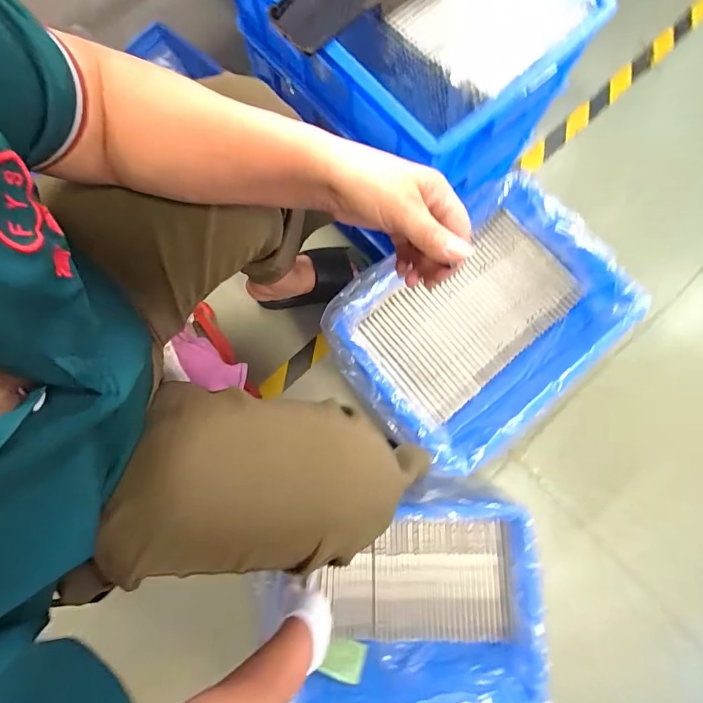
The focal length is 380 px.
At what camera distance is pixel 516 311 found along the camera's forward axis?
65.2cm

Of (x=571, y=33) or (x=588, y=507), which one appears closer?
(x=571, y=33)

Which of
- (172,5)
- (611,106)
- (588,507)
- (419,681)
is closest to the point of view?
(419,681)

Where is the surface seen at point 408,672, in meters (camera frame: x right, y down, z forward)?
(0.096, 0.543, 0.644)

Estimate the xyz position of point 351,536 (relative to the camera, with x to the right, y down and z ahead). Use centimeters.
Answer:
(0.0, 14.1, 29.0)

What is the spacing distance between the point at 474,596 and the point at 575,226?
2.152ft

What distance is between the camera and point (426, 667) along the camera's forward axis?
651 millimetres

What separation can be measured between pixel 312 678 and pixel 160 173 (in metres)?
0.755

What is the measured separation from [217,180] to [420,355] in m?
0.418

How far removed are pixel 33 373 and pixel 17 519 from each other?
0.228ft

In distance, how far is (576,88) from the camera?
33.81 inches

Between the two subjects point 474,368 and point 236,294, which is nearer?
point 474,368

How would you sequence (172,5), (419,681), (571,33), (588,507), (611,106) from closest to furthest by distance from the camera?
(571,33) → (419,681) → (588,507) → (611,106) → (172,5)

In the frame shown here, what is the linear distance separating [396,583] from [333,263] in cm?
60.4

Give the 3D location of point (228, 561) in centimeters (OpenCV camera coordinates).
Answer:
(-10.1, 17.2, 31.2)

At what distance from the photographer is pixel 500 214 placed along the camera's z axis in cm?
66.7

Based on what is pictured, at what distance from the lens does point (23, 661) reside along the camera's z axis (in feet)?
0.542

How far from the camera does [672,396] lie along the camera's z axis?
3.120 ft

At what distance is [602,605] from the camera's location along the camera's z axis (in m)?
0.704

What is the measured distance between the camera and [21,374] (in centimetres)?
18.9

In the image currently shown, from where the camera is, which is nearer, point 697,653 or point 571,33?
point 571,33

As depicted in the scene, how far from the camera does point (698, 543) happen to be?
825 millimetres

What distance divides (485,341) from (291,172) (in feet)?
1.511
